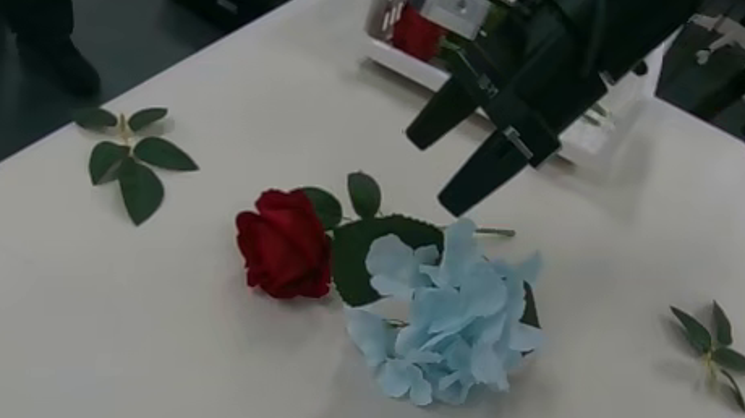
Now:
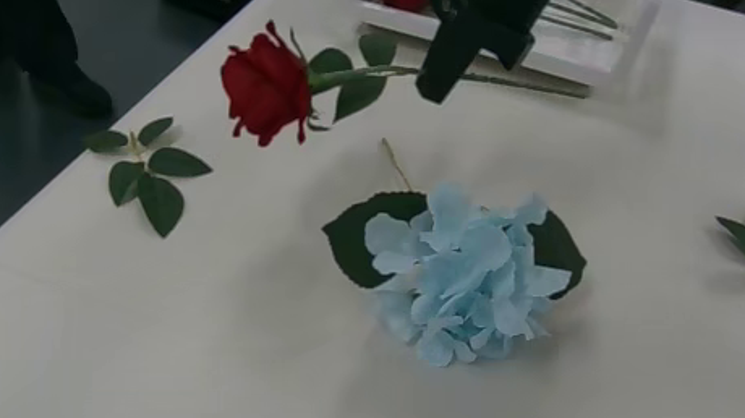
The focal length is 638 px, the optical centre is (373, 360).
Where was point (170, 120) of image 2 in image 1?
[164, 111]
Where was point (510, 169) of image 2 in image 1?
[489, 225]
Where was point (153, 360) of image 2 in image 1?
[103, 347]
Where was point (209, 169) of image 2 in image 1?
[195, 166]
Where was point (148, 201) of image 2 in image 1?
[127, 186]
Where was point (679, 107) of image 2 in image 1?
[651, 199]
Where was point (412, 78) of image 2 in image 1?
[405, 122]
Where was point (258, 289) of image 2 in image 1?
[224, 294]
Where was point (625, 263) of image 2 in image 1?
[583, 335]
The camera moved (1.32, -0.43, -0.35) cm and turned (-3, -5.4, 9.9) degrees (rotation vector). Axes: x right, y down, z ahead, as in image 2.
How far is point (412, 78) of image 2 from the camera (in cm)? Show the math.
In image 1: (405, 122)
Lens distortion: small
Without the rotation = (405, 122) rotated by (3, 5.4, -9.9) degrees = (421, 74)
Disparity in x = 421 - 412 = 9 px, too small to triangulate
Estimated depth ≈ 74.1 cm
